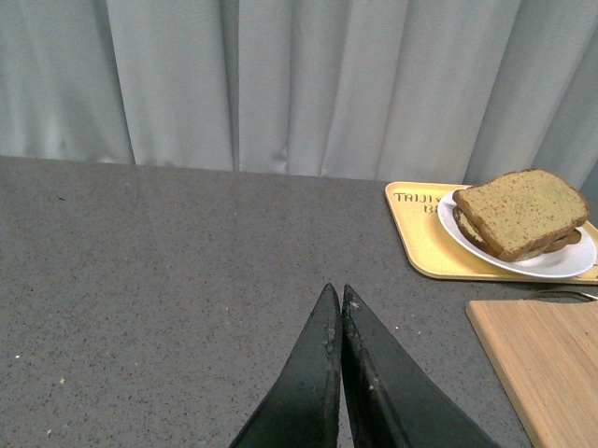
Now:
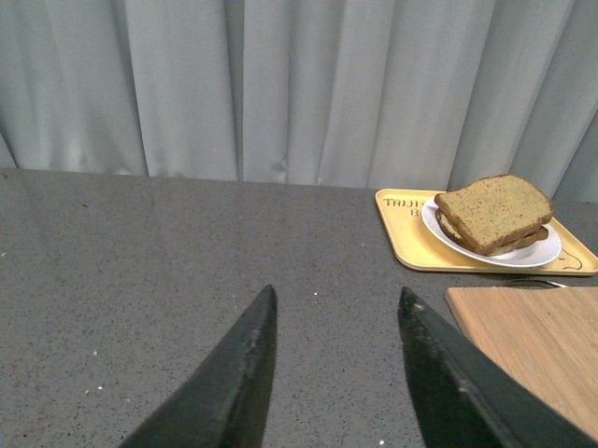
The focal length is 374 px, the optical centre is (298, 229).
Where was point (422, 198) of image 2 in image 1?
[438, 192]
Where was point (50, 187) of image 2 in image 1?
[26, 176]
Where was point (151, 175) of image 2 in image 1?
[138, 163]
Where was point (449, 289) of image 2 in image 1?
[471, 302]
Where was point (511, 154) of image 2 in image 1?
[536, 145]
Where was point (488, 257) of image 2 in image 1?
[513, 263]
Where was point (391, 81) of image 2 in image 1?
[406, 61]
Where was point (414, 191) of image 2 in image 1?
[428, 185]
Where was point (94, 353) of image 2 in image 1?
[61, 381]
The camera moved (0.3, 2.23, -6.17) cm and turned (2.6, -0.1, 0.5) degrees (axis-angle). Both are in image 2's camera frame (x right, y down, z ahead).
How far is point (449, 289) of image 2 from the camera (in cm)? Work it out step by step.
Match in image 1: (471, 302)
Lens distortion: small
Corrected for the turn = (471, 302) rotated by (-2.6, 0.1, -0.5) degrees = (474, 318)
Shift in y = 318 - 289 = 29 px
Pixels from centre = 318 - 229 = 89 px
Depth = (focal length × move down - pixels from centre × move ahead) / shift = (374 × 2.23 - 89 × (-6.17)) / 29 = (834.02 - (-549.13)) / 29 = 1383.15 / 29 = 47.7 cm
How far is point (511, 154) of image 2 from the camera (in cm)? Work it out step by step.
Match in image 1: (536, 145)
Lens distortion: small
Corrected for the turn = (536, 145) rotated by (-2.6, 0.1, -0.5) degrees = (534, 161)
Shift in x = 534 - 511 = 23 px
Pixels from centre = 534 - 298 = 236 px
Depth = (focal length × move right - pixels from centre × move ahead) / shift = (374 × 0.3 - 236 × (-6.17)) / 23 = (112.2 - (-1456.12)) / 23 = 1568.32 / 23 = 68.2 cm
